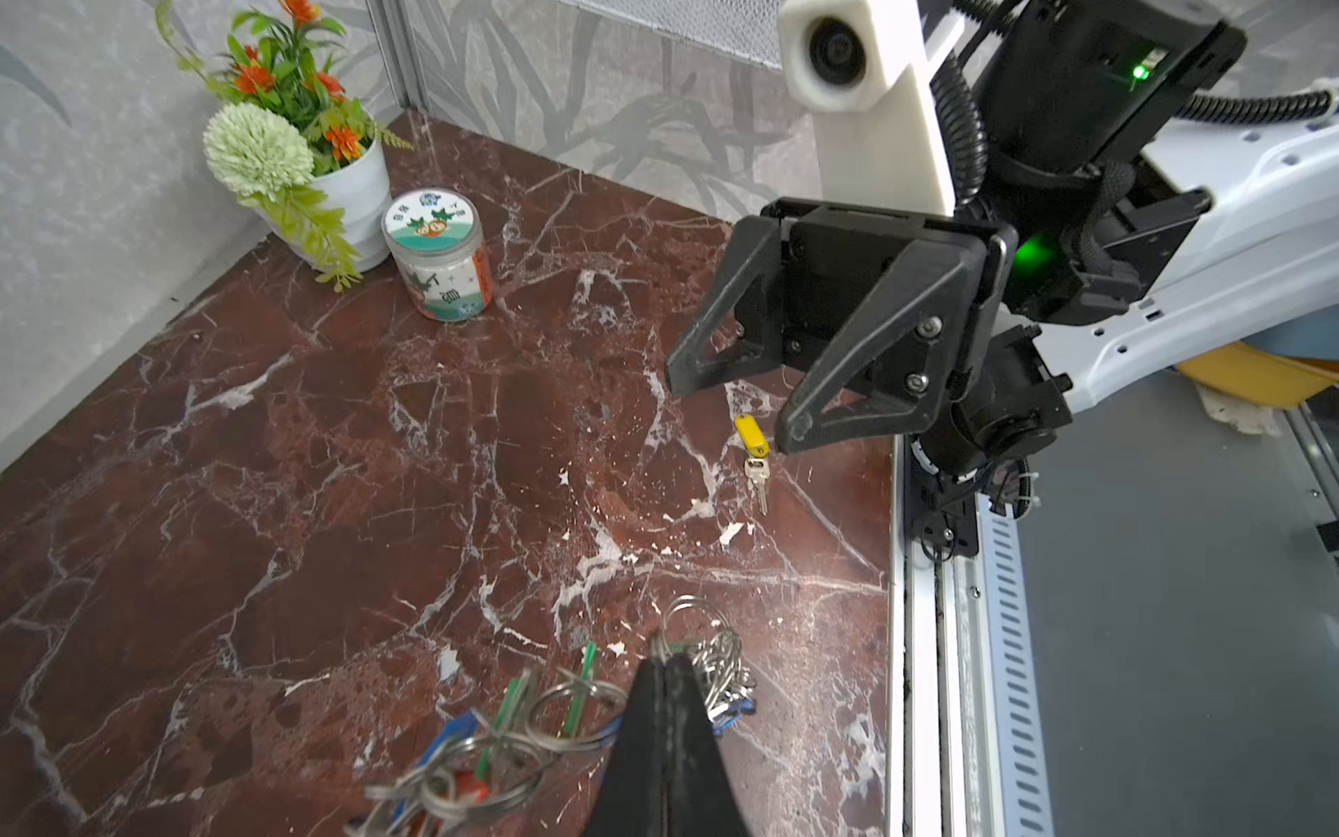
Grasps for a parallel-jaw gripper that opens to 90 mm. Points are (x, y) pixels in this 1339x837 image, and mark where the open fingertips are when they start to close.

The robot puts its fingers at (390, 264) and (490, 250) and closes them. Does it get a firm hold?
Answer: Yes

